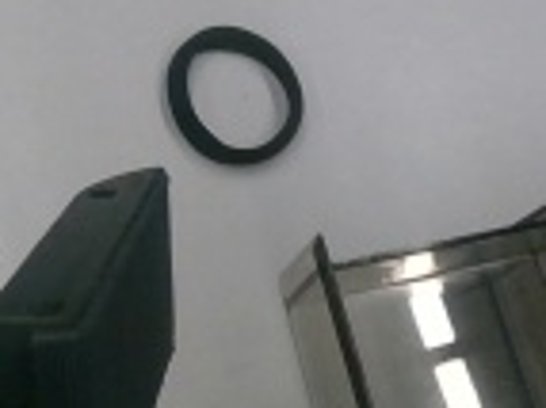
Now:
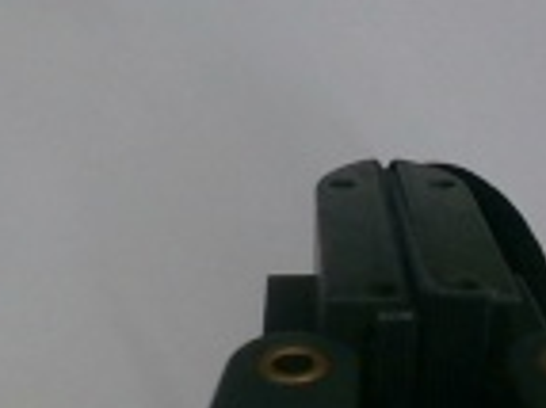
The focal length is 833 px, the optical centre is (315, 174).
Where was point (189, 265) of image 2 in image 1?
[140, 34]
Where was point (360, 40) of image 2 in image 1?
out of view
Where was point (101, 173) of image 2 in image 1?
out of view
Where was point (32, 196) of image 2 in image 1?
out of view
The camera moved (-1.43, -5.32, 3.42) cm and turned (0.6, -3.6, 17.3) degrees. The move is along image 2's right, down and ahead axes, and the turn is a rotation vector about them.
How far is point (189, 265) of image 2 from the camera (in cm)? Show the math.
Match in image 1: (140, 34)
Lens distortion: small
Without the rotation = (140, 34) rotated by (-0.6, 3.6, -17.3) degrees = (162, 94)
Parallax in y = 94 - 265 = -171 px
Pixels from centre = 94 - 174 = -80 px
Depth = (focal length · move down - pixels from centre · move ahead) / parallax = (833 · (-5.32) - (-80) · 3.42) / (-171) = (-4431.56 - (-273.6)) / (-171) = -4157.96 / (-171) = 24.3 cm
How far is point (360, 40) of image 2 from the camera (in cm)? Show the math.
Match in image 1: out of view, so can't triangulate
Depth by eye ≈ 29.4 cm
